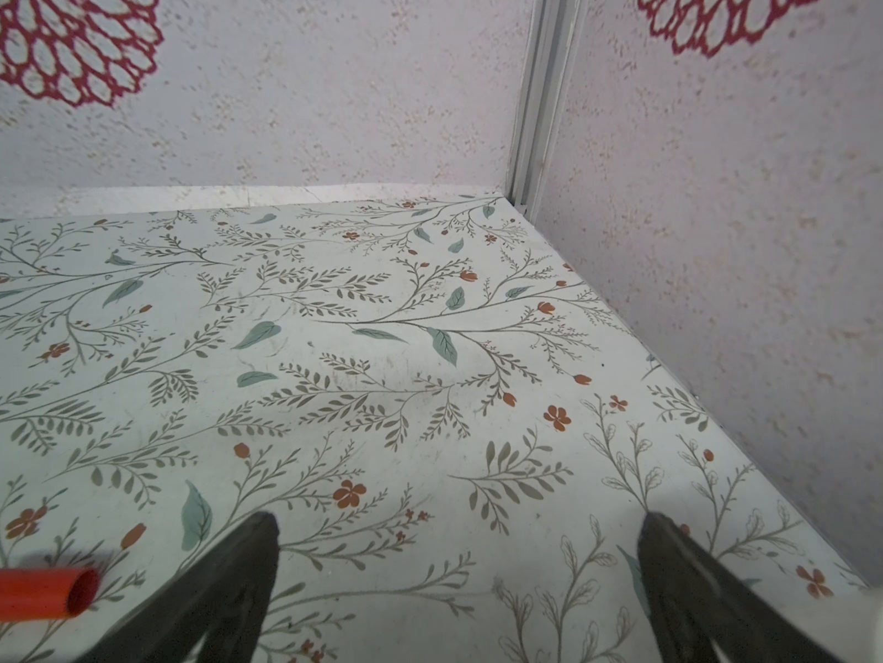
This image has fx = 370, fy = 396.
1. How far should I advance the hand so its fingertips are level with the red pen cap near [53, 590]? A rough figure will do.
2 cm
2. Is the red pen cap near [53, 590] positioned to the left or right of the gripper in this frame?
left
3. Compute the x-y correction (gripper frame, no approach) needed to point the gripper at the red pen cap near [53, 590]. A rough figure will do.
15 cm left, then 6 cm down
